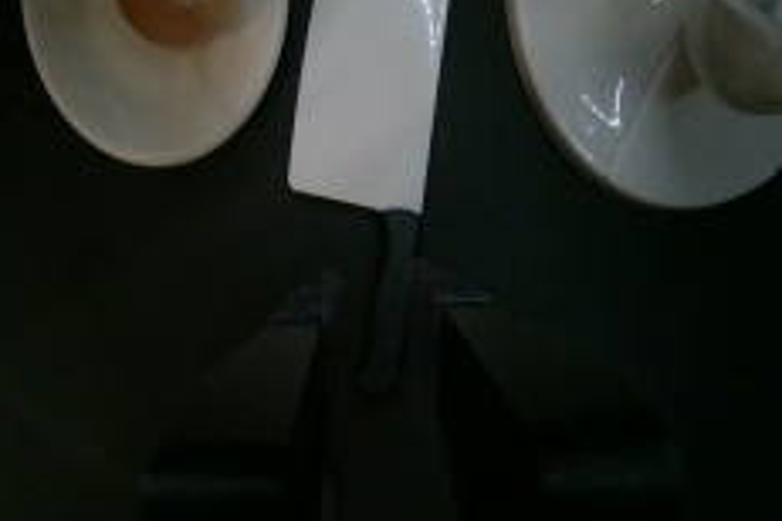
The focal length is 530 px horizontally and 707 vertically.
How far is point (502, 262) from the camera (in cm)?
21.4
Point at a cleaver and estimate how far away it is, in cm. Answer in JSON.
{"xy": [377, 28], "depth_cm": 20.9}
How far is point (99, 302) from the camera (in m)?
0.212
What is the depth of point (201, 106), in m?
0.201
